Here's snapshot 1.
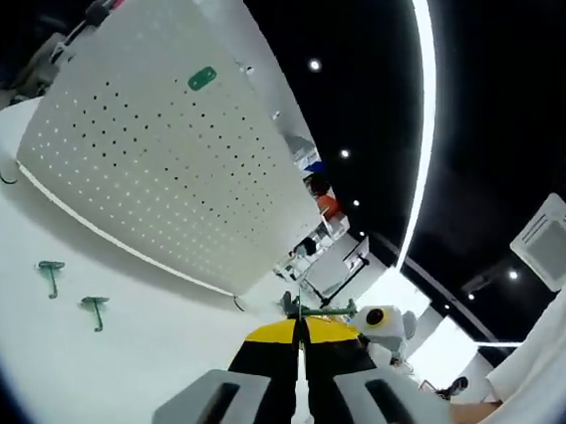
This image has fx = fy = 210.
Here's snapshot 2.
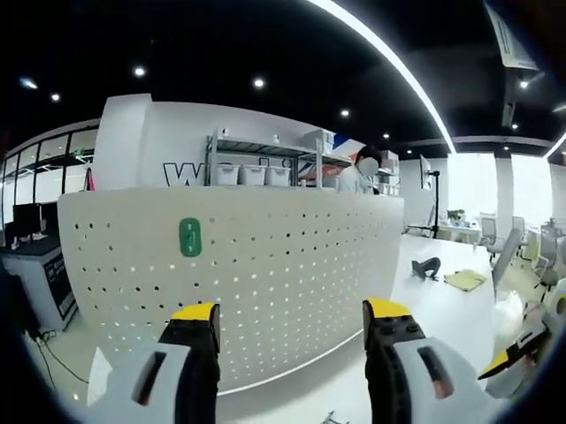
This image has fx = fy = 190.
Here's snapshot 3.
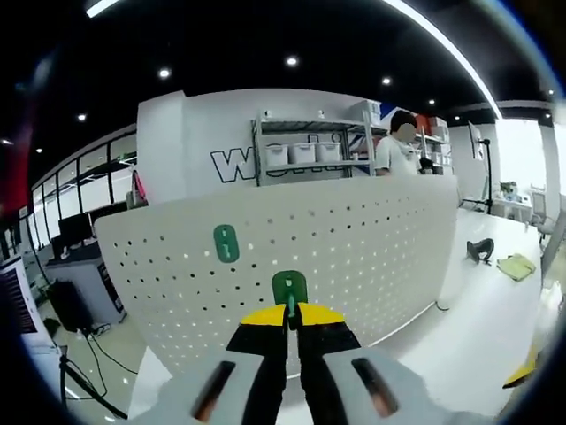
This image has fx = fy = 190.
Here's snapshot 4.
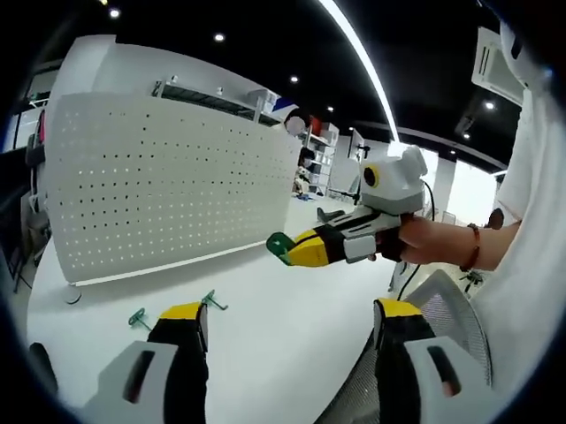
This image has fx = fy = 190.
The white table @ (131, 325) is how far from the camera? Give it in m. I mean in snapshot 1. Around 0.21 m
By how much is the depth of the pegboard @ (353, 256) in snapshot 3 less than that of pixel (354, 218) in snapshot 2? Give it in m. 0.08 m
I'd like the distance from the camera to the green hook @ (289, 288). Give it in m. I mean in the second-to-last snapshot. Around 0.13 m
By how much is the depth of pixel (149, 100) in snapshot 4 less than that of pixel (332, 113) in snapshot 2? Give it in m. 3.02 m
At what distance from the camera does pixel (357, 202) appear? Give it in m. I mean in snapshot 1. Around 4.70 m
